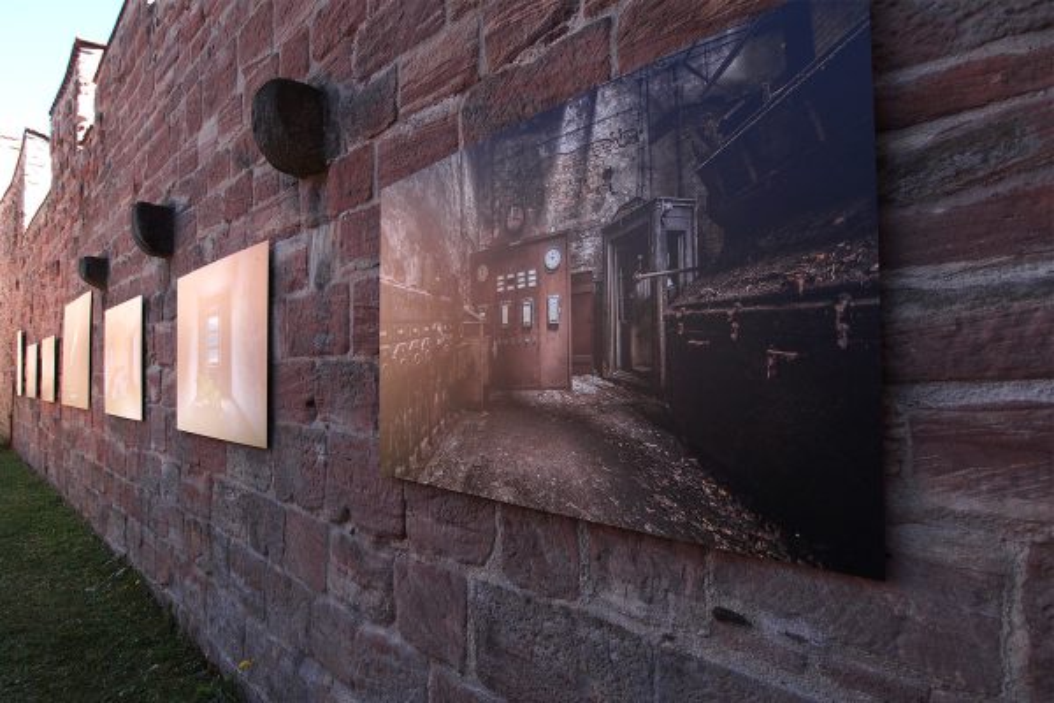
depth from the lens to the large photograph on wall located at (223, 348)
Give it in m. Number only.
3.20
